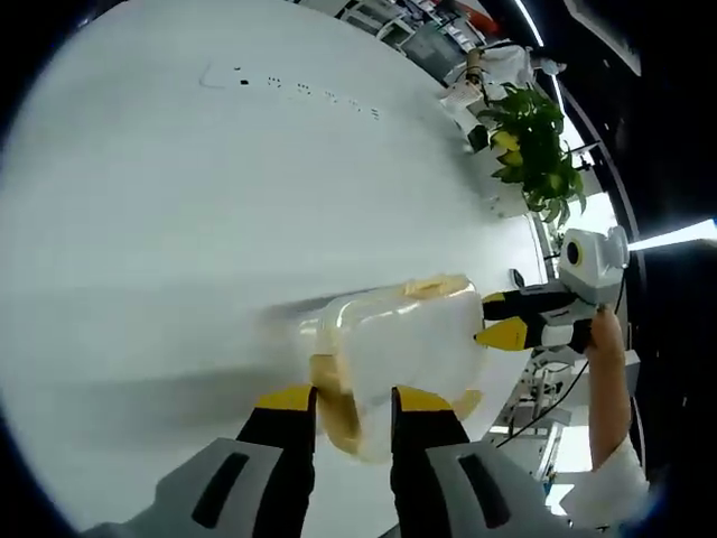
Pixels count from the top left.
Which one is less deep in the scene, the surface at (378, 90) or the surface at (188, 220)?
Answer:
the surface at (188, 220)
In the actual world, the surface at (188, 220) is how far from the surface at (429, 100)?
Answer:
approx. 0.679 m
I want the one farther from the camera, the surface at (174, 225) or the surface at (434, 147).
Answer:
the surface at (434, 147)
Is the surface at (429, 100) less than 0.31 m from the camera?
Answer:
no
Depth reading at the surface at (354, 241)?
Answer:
approx. 0.232 m
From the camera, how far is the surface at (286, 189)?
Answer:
approx. 0.197 m
